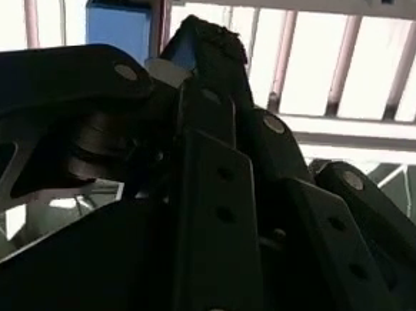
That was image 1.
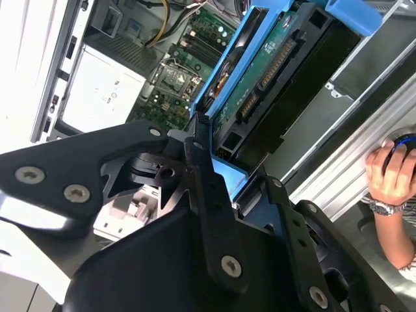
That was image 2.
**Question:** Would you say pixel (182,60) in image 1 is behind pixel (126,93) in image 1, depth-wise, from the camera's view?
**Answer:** yes

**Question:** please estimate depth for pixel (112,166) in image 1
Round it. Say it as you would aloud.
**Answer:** eleven centimetres

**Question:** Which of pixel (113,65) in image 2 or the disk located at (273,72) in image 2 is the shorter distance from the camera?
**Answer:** the disk located at (273,72) in image 2

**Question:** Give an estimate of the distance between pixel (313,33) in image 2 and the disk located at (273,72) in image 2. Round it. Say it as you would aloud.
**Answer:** two centimetres

